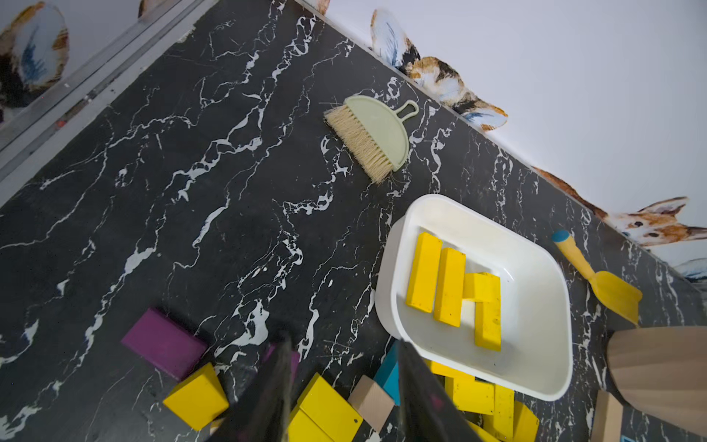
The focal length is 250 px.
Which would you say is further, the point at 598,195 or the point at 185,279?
the point at 598,195

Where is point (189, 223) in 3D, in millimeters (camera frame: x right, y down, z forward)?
(-168, 2, 248)

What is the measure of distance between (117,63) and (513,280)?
0.59 metres

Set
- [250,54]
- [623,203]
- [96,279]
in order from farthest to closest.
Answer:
1. [623,203]
2. [250,54]
3. [96,279]

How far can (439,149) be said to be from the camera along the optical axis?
1.329ft

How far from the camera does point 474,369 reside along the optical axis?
0.813 ft

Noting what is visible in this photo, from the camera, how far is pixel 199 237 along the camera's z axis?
0.25 metres

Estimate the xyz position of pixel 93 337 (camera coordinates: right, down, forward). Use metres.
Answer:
(-0.217, 0.091, 0.201)

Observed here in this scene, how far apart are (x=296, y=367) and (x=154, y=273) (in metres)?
0.16

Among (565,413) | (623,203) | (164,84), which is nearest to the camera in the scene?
(164,84)

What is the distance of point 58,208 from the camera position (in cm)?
21.4

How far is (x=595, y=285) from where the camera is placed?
437mm

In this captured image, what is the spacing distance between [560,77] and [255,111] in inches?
17.35

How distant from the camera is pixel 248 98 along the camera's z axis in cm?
30.8

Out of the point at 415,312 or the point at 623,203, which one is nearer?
the point at 415,312

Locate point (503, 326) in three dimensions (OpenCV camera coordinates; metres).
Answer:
(0.209, 0.137, 0.356)

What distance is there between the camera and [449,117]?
0.44 meters

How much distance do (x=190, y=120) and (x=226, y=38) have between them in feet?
0.42

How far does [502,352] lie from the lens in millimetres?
341

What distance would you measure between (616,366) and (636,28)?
1.424 feet

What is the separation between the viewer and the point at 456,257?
13.19 inches

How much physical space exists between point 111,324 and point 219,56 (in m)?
0.30

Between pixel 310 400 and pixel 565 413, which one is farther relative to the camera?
pixel 565 413
